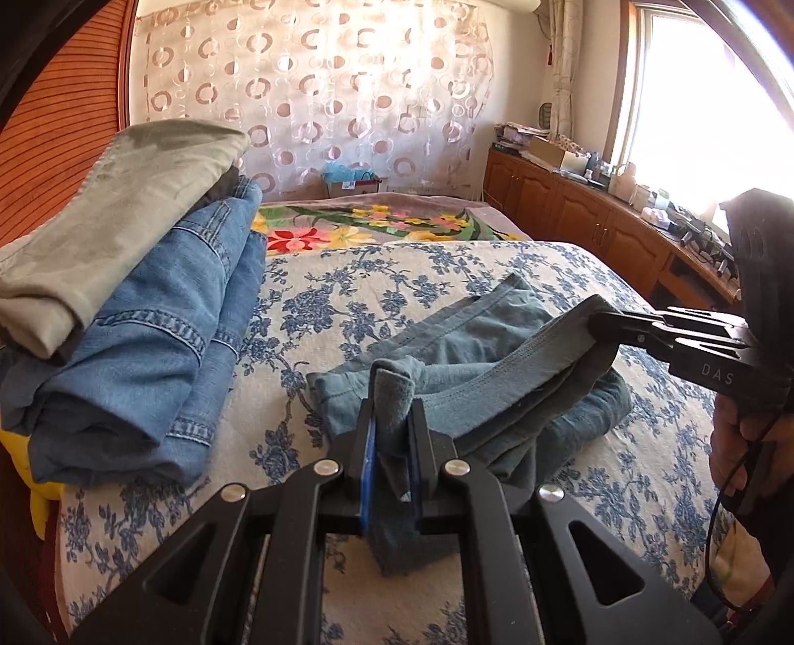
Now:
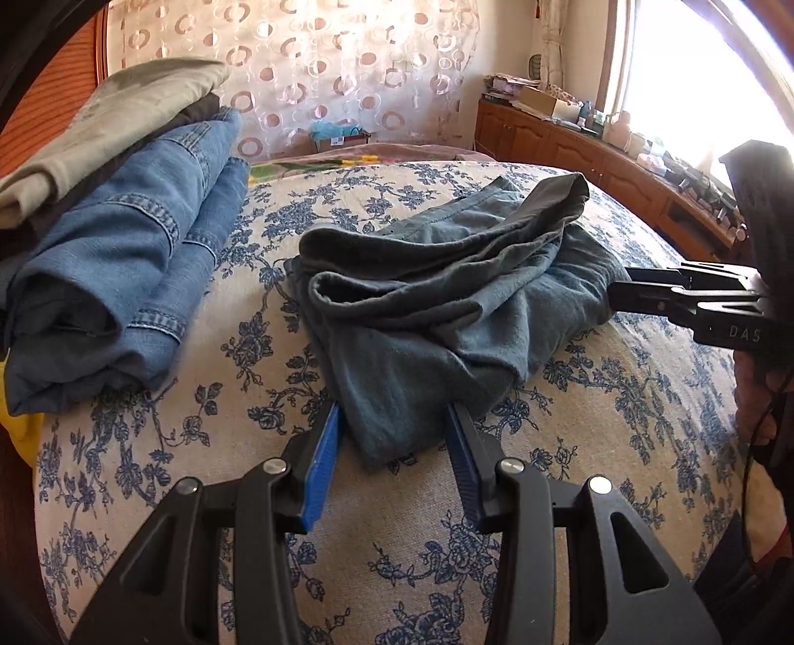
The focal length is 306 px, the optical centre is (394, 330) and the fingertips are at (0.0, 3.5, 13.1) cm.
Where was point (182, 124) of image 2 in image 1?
[201, 206]
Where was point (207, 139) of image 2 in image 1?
[227, 227]
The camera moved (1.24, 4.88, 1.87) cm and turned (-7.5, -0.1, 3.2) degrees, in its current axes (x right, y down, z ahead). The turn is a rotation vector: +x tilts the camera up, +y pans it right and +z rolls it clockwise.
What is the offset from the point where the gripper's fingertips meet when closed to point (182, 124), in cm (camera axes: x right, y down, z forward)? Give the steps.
Same point in image 1: (201, 206)
Lens distortion: too large to triangulate
Depth ~ 14.5 cm
Right of the camera ~ -15.7 cm
Down from the camera ~ -15.2 cm
Offset = (right, down, depth) - fingertips = (-15.7, -15.2, 14.5) - (0.0, 3.5, 13.1) = (-15.7, -18.7, 1.4) cm
If I closed now, would that point be between the fingertips? no
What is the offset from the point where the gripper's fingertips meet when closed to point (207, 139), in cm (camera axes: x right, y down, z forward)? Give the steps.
Same point in image 1: (227, 227)
Lens distortion: too large to triangulate
Depth ~ 16.1 cm
Right of the camera ~ -13.8 cm
Down from the camera ~ -14.1 cm
Offset = (right, down, depth) - fingertips = (-13.8, -14.1, 16.1) - (0.0, 3.5, 13.1) = (-13.8, -17.6, 3.0) cm
If I closed now, would that point be between the fingertips? no
